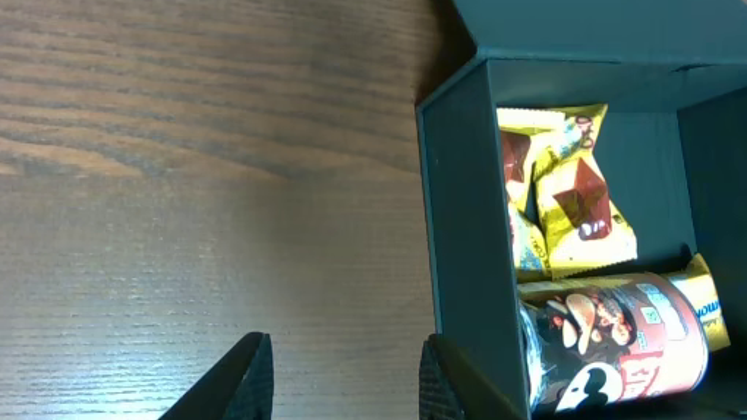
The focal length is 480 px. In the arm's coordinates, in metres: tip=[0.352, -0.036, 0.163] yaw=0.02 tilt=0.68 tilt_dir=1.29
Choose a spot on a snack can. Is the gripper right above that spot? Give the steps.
Snack can: at (611, 327)
Going straight down, the gripper lands at: (269, 307)
Offset right in the picture ≈ 0.156 m
Offset up in the picture ≈ -0.006 m
Picture right, in the arm's axes = (cos(yaw), sin(yaw)) = (cos(0.02), sin(0.02)) = (1.000, 0.020)
Picture up, in the arm's axes = (-sin(yaw), cos(yaw)) = (-0.020, 1.000)
Move = offset right · picture right + offset up · picture up = 0.156 · (1.000, 0.020) + (-0.006) · (-0.020, 1.000) = (0.156, -0.003) m
Goal = tip + move = (0.352, -0.036) + (0.156, -0.003) = (0.508, -0.039) m
Distance to move = √(0.156² + (-0.003)²) = 0.156 m
Lined up (within 0.02 m)? 0.156 ≥ 0.02, so no
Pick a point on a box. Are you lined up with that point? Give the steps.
Box: at (605, 22)
Going straight down, the gripper lands at: (269, 307)
Offset right in the picture ≈ 0.166 m
Offset up in the picture ≈ 0.151 m
Picture right, in the arm's axes = (cos(yaw), sin(yaw)) = (cos(0.02), sin(0.02)) = (1.000, 0.020)
Picture up, in the arm's axes = (-sin(yaw), cos(yaw)) = (-0.020, 1.000)
Move = offset right · picture right + offset up · picture up = 0.166 · (1.000, 0.020) + 0.151 · (-0.020, 1.000) = (0.163, 0.154) m
Goal = tip + move = (0.352, -0.036) + (0.163, 0.154) = (0.515, 0.118) m
Distance to move = √(0.163² + 0.154²) = 0.224 m
Lined up (within 0.02 m)? 0.224 ≥ 0.02, so no
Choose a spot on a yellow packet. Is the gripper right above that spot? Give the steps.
Yellow packet: at (589, 231)
Going straight down, the gripper lands at: (269, 307)
Offset right in the picture ≈ 0.171 m
Offset up in the picture ≈ 0.043 m
Picture right, in the arm's axes = (cos(yaw), sin(yaw)) = (cos(0.02), sin(0.02)) = (1.000, 0.020)
Picture up, in the arm's axes = (-sin(yaw), cos(yaw)) = (-0.020, 1.000)
Move = offset right · picture right + offset up · picture up = 0.171 · (1.000, 0.020) + 0.043 · (-0.020, 1.000) = (0.170, 0.046) m
Goal = tip + move = (0.352, -0.036) + (0.170, 0.046) = (0.522, 0.010) m
Distance to move = √(0.170² + 0.046²) = 0.176 m
Lined up (within 0.02 m)? 0.176 ≥ 0.02, so no
